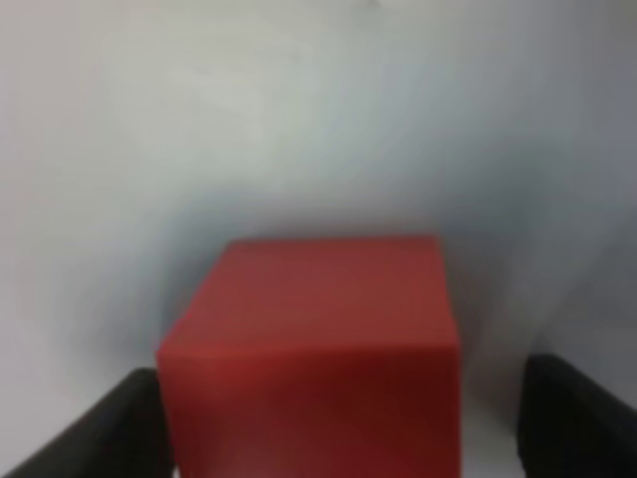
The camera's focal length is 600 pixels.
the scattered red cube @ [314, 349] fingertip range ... 4.6 cm
